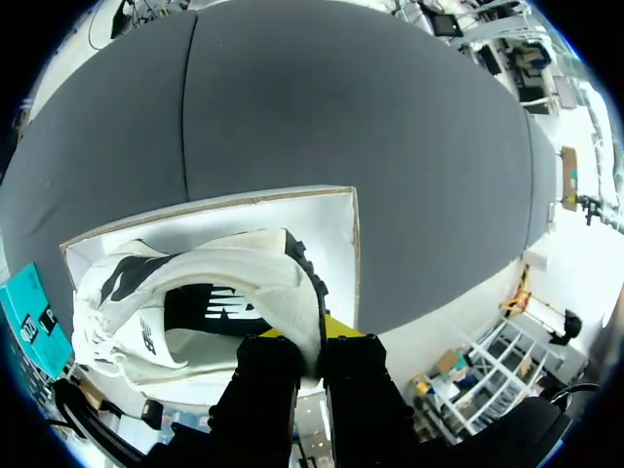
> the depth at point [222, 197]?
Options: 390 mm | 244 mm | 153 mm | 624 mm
244 mm
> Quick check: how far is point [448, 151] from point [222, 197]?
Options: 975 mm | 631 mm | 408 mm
408 mm
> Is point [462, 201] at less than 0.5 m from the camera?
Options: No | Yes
Yes
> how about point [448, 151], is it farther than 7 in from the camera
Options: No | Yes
Yes
